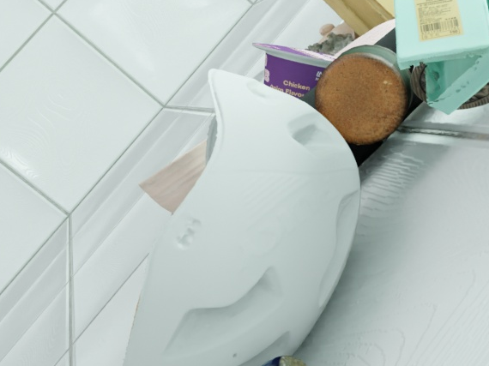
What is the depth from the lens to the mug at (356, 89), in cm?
71.3
